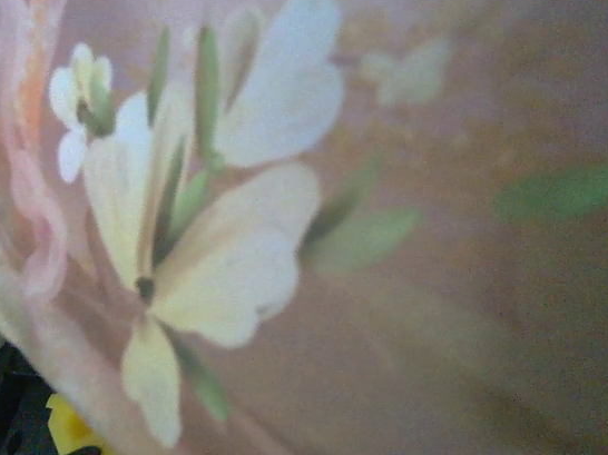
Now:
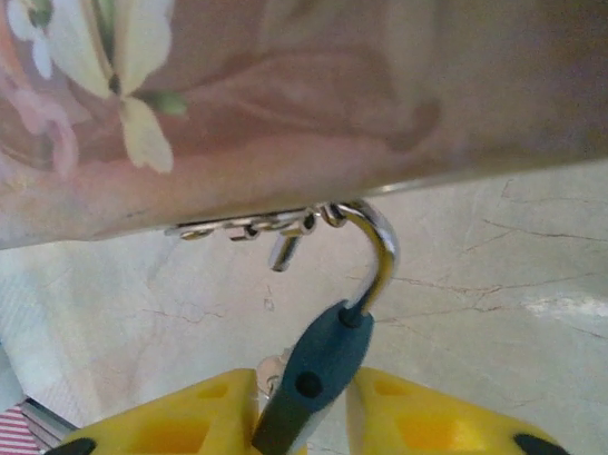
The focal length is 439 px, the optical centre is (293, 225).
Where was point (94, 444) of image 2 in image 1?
on the gripper
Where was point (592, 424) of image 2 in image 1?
out of view
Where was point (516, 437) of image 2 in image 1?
on the gripper
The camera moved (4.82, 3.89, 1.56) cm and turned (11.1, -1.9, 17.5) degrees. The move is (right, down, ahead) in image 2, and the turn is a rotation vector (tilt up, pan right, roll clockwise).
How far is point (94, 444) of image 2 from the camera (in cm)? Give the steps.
In image 1: it moves with the camera, so can't triangulate
Depth ≈ 6.2 cm
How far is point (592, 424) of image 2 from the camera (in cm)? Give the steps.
In image 1: out of view, so can't triangulate
Depth ≈ 11.1 cm
